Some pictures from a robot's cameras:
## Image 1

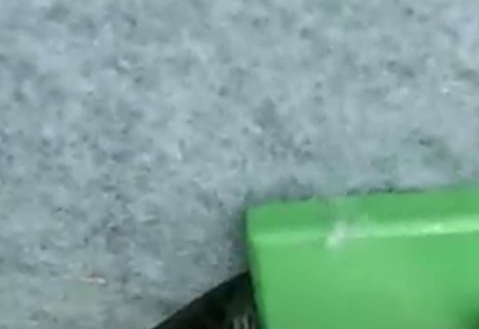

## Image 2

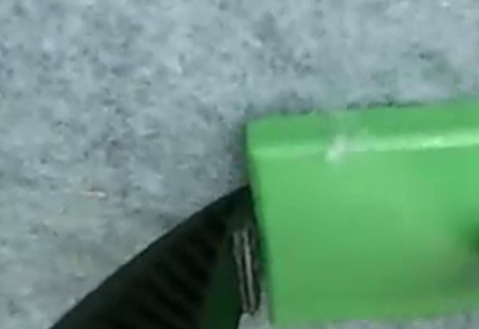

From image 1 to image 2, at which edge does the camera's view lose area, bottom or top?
Top.

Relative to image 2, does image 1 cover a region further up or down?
Up.

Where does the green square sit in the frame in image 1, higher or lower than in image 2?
Lower.

